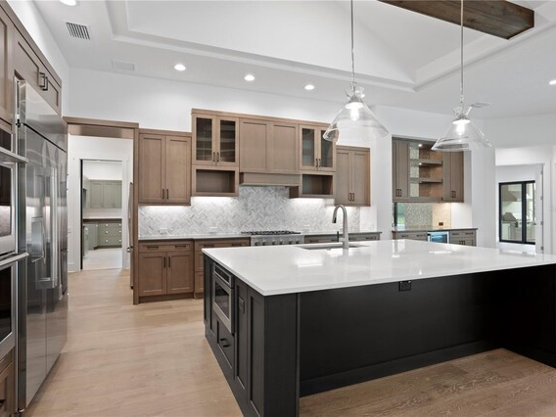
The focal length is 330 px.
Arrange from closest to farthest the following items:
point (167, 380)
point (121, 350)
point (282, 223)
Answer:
point (167, 380) < point (121, 350) < point (282, 223)

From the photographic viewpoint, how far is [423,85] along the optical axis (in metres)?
5.18

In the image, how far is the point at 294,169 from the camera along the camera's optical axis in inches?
205

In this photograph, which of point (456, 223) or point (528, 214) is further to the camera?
point (528, 214)

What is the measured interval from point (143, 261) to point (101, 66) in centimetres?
265

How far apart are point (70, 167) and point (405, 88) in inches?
251

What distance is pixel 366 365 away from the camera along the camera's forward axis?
2.47 metres

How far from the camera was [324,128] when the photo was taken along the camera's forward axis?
5450mm

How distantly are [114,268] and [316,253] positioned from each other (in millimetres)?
5601

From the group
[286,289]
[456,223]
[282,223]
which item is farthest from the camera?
[456,223]

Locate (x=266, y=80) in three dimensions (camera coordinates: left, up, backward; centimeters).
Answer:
(17, 186, -488)

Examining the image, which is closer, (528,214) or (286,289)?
(286,289)

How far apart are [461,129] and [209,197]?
346 cm

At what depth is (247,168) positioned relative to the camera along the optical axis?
4921 mm

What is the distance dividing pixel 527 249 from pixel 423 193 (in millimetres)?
4554

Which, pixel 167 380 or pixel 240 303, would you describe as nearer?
pixel 240 303

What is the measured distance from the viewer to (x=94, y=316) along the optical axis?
12.7 ft

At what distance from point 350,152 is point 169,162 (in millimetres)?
3050

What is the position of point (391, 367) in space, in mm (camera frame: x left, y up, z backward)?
(-850, -1197, -2538)

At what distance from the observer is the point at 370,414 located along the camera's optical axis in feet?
6.80

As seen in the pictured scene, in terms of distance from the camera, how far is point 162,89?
486 centimetres

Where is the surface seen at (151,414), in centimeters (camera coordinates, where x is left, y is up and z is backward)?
(79, -128, -207)

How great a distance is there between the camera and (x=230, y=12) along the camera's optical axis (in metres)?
4.02
